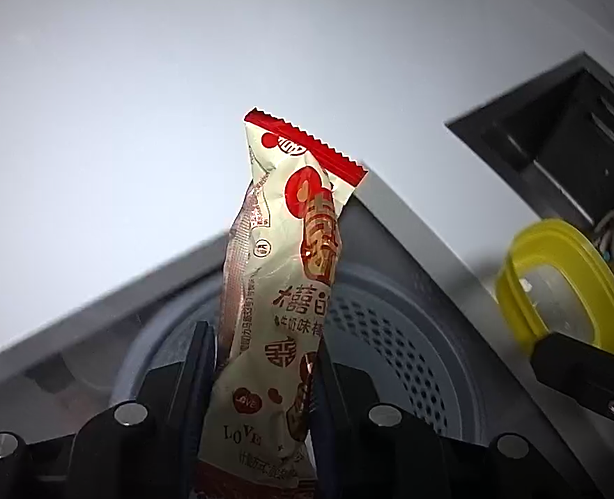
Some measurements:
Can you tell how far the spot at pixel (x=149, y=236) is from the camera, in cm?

24.1 cm.

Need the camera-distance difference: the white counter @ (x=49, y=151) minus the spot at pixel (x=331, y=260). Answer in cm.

14.2 cm.

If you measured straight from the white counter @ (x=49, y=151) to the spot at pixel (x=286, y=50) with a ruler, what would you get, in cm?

22.8 cm.

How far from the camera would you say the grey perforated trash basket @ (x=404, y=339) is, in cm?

35.0 cm.

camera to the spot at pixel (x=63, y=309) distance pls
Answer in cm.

20.7 cm.

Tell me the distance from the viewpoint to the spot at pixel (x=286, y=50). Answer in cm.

36.4 cm.

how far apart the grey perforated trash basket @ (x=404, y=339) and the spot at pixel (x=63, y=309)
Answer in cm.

26.3 cm.

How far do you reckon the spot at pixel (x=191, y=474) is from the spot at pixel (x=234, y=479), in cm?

2.5 cm.

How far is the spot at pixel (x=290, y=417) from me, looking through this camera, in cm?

10.1 cm.

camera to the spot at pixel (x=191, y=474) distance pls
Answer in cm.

7.6 cm.

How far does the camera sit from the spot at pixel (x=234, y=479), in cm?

9.7 cm.

